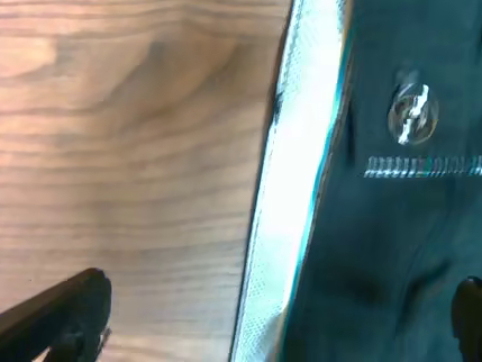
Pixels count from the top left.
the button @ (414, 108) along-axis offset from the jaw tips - 5.9 cm
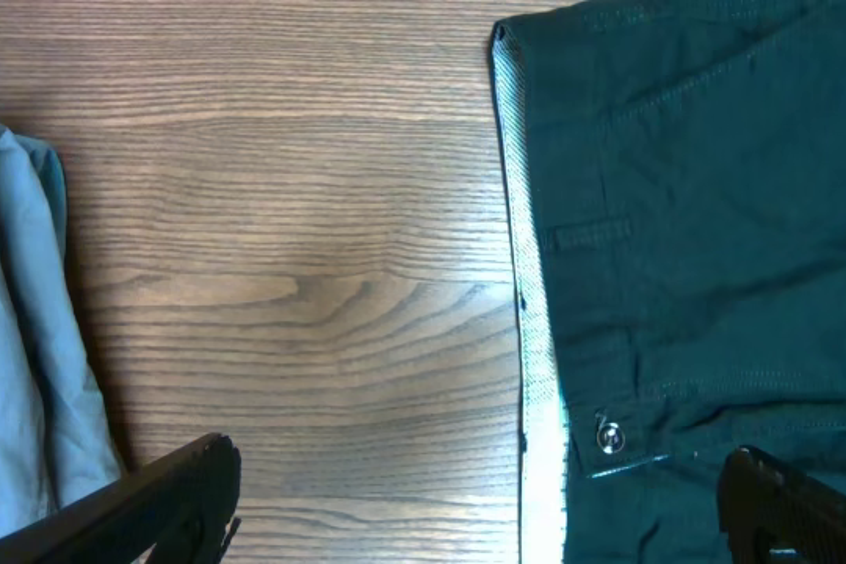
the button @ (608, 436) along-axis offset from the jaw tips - 14.5 cm
